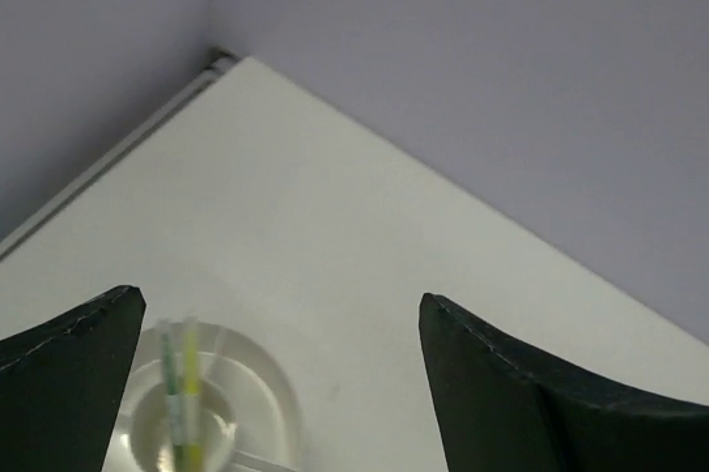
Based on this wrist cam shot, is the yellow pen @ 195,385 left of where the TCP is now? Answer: yes
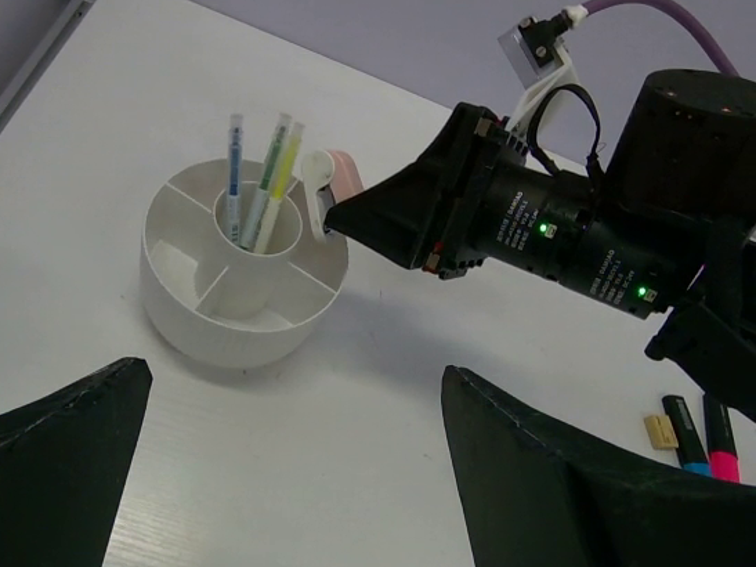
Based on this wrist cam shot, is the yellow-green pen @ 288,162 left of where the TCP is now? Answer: yes
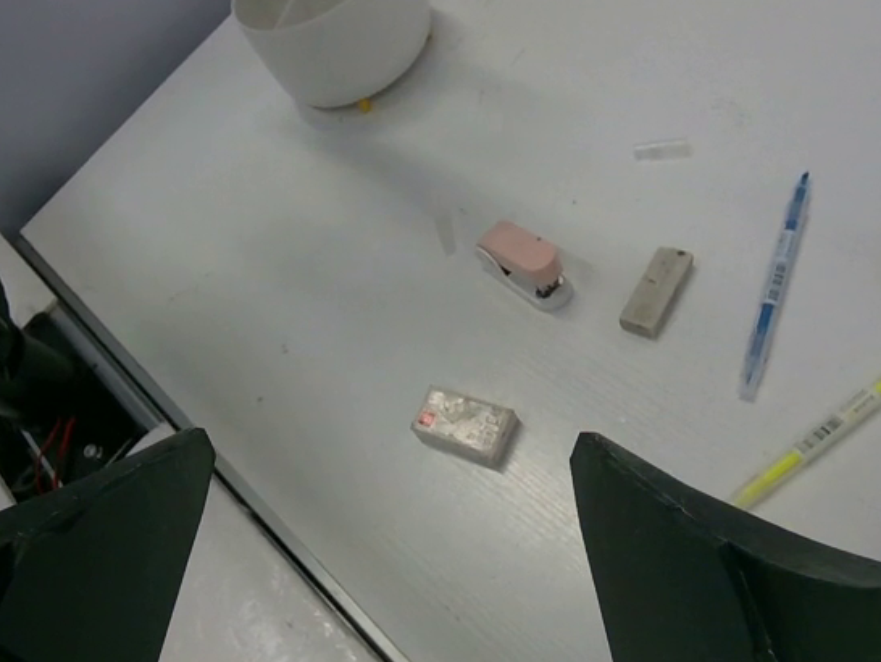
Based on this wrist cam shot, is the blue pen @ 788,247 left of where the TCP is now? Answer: no
